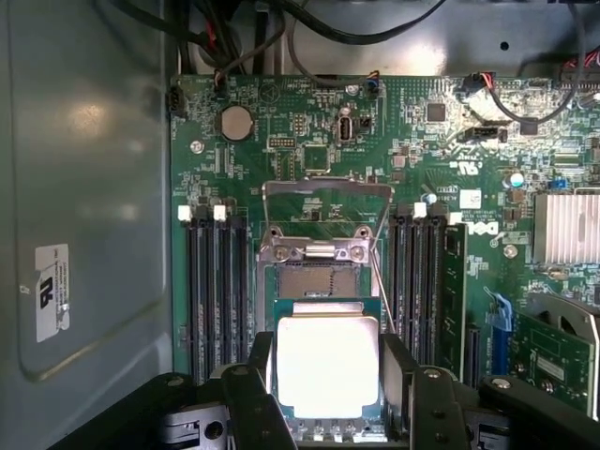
Distance of the spot at pixel <497, 198> from the lens?
A. 0.230 metres
B. 0.118 metres
Answer: A. 0.230 metres
Guess how far the spot at pixel <246, 428> is from the lens.
A. 0.076 metres
B. 0.041 metres
Answer: A. 0.076 metres
At what distance from the camera does the spot at pixel <94, 142> appear?
A. 0.063 metres
B. 0.096 metres
C. 0.147 metres
Answer: C. 0.147 metres
What's the camera's distance to the spot at pixel <479, 411>?
A. 0.026 metres
B. 0.091 metres
C. 0.171 metres
D. 0.049 metres
Answer: B. 0.091 metres
Give me the range from the camera to the spot at pixel <472, 27>.
A. 2.433 metres
B. 1.120 metres
C. 0.515 metres
D. 0.237 metres
Answer: D. 0.237 metres
Kindly provide the distance between the spot at pixel <518, 215> and the spot at pixel <472, 27>.
A. 0.125 metres
B. 0.237 metres
Answer: A. 0.125 metres
Less than 0.1 metres from the camera: is that where the spot at pixel <518, 215> is?
A. Yes
B. No
Answer: B. No
Give the depth of the spot at pixel <197, 22> relative to the camera.
A. 0.235 metres
B. 0.470 metres
Answer: A. 0.235 metres
